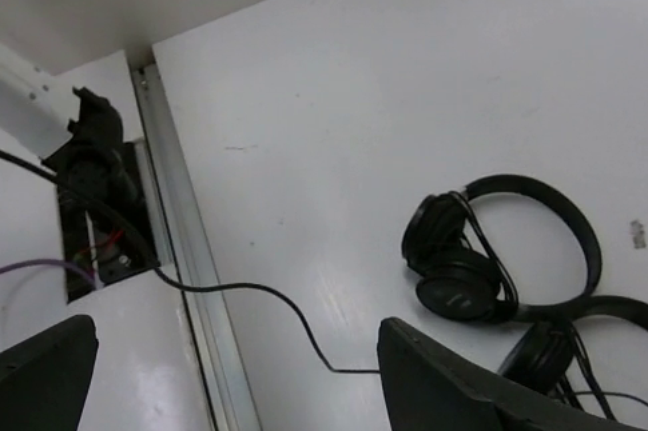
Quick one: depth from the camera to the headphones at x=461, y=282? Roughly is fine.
The camera is 43 centimeters from the headphones at x=461, y=282.
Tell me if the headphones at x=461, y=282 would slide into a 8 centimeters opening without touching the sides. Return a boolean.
False
